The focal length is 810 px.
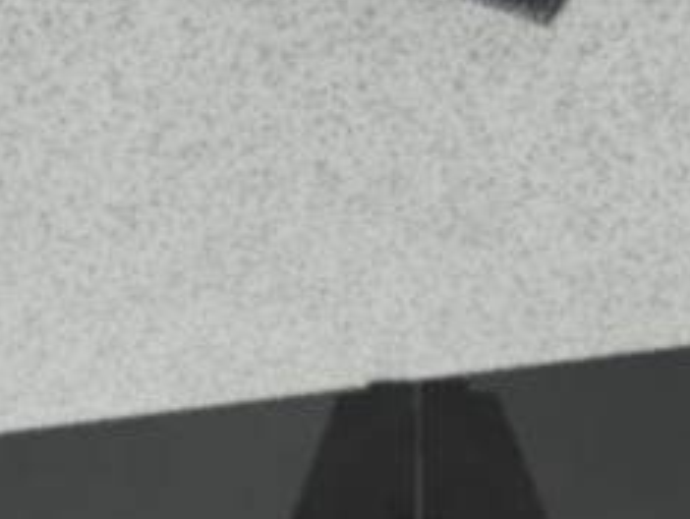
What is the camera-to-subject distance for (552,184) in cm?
22.6

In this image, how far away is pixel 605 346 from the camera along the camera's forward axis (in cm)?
28.2

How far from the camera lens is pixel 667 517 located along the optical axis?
0.376 meters

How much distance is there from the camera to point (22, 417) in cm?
34.1

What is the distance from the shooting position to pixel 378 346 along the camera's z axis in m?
0.290

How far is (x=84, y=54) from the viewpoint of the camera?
20.6 cm
